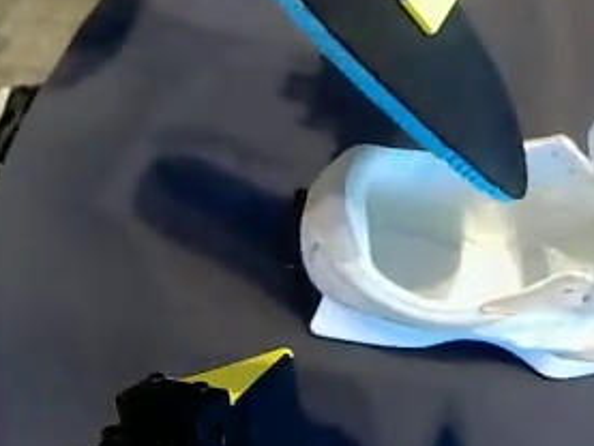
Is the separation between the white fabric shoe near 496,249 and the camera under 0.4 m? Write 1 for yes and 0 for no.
1

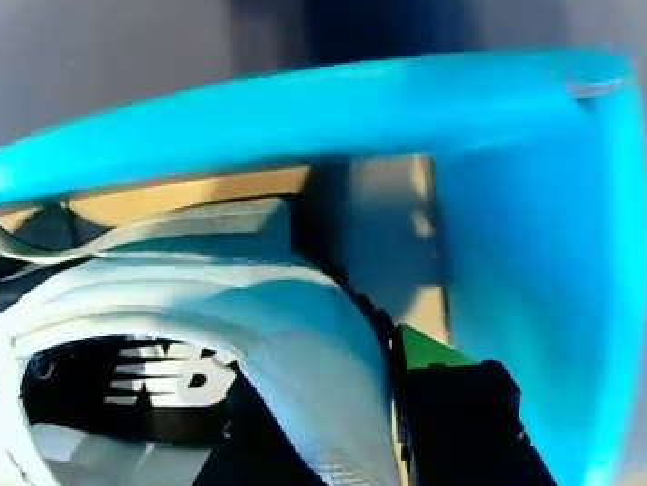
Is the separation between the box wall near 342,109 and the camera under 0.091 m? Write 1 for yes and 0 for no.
1

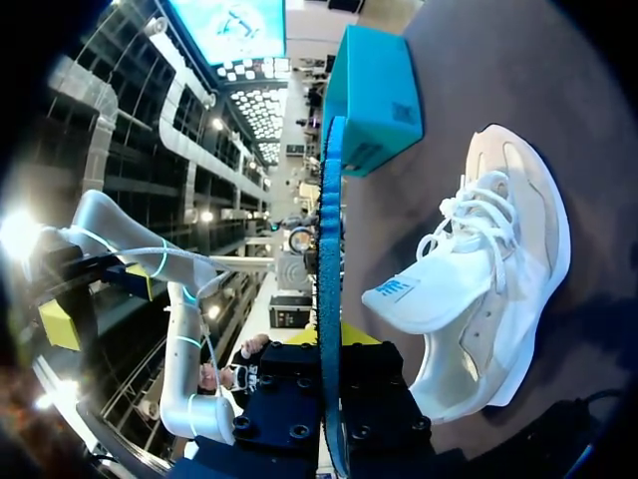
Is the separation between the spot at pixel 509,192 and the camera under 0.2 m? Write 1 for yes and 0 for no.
1

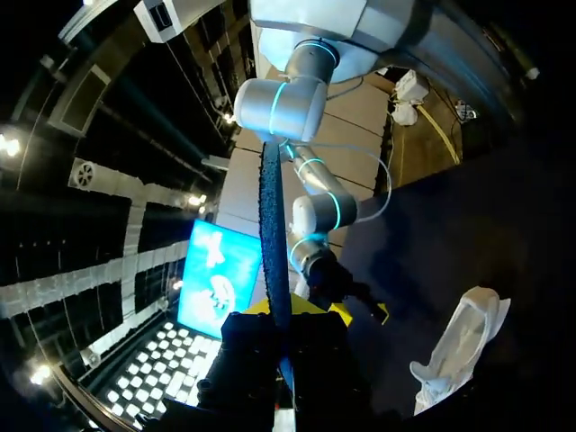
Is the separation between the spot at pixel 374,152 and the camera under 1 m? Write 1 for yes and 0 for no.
0

